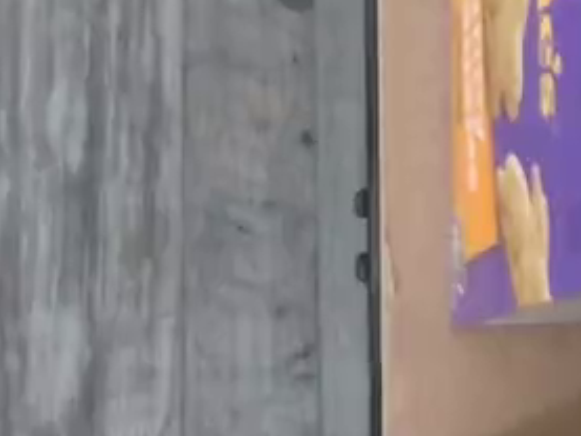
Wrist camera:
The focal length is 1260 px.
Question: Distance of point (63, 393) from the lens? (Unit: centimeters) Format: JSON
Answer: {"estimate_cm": 43.6}

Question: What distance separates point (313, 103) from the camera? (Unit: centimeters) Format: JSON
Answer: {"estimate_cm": 45.2}

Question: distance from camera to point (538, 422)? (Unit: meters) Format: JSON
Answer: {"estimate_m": 0.372}

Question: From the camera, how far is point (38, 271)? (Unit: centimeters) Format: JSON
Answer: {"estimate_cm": 44.1}

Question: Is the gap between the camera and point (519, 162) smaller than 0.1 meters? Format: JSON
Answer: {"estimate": false}

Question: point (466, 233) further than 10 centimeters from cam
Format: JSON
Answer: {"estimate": true}

